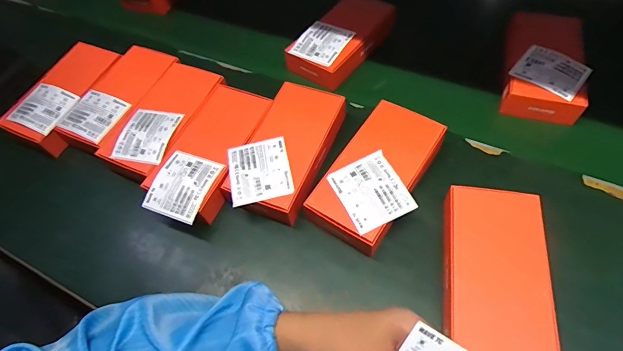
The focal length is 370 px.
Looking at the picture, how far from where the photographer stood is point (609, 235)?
419 millimetres

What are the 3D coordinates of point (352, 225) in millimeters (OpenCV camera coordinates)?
(44, 52, 392)

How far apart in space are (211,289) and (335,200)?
171 millimetres

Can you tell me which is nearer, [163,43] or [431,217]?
[431,217]

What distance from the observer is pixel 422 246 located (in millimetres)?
425

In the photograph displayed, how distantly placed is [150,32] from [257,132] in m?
0.817

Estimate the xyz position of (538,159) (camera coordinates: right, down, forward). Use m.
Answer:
(0.288, -0.021, 0.470)

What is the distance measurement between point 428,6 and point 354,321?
23.49 inches

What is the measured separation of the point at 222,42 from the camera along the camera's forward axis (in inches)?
55.00

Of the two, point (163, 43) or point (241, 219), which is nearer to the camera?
point (241, 219)

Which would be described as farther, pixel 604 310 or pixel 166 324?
pixel 604 310

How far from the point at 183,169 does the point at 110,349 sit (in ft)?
0.697

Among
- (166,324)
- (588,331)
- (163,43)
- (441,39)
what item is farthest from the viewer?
(163,43)

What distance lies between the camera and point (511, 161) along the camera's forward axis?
46.9 centimetres

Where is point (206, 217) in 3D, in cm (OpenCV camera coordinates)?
(-12.9, 5.1, 45.6)

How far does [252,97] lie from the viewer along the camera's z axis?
22.22 inches

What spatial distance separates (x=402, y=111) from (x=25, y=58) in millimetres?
733

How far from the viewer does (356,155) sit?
44.1 cm

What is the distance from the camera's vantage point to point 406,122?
45.9 centimetres

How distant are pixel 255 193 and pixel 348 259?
0.130 metres

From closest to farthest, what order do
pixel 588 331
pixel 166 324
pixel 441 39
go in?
pixel 166 324
pixel 588 331
pixel 441 39

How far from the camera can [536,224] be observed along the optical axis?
1.244 feet

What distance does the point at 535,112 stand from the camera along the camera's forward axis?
0.496m
